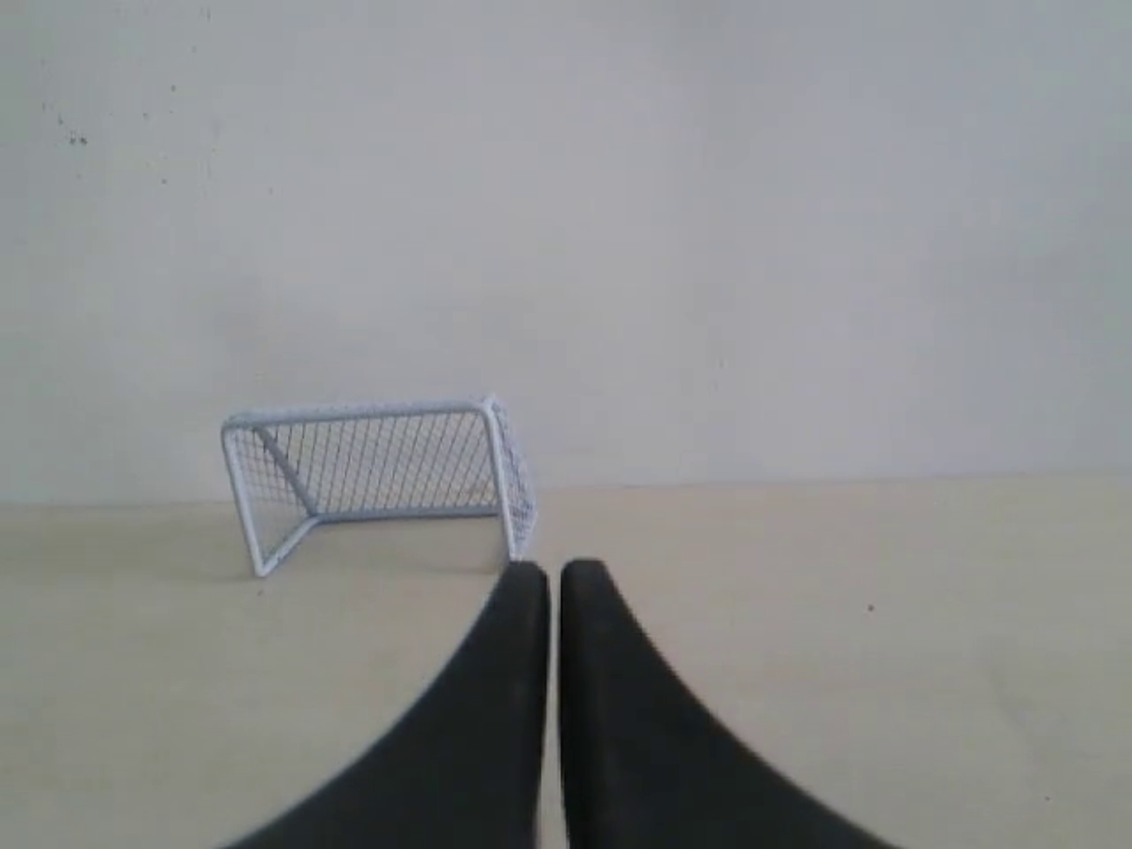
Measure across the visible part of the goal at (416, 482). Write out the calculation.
Real span ≈ 21.4 cm
Edge pixels: (234, 494), (527, 476)
Span in pixels = √((527 - 234)² + (494 - 476)²) = 294 px
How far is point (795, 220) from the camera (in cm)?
62.5
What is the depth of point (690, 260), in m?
0.646
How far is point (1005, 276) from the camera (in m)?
0.617
